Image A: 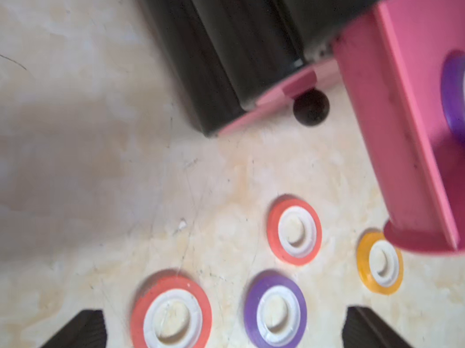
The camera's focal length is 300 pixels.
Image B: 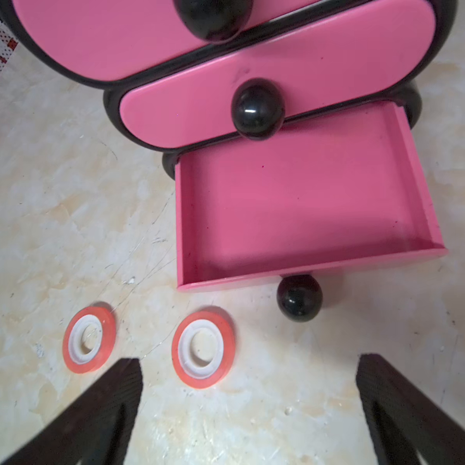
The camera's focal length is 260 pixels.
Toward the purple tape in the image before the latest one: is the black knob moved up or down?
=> down
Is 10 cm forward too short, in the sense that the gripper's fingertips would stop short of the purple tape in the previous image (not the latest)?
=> no
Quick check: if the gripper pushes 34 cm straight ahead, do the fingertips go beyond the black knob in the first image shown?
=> yes
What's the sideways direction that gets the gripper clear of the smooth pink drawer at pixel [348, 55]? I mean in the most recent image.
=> left
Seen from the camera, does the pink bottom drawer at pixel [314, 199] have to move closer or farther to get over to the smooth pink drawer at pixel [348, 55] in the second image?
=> closer
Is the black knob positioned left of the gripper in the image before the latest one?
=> no
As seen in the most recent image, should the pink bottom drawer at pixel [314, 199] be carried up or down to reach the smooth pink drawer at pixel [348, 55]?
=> up
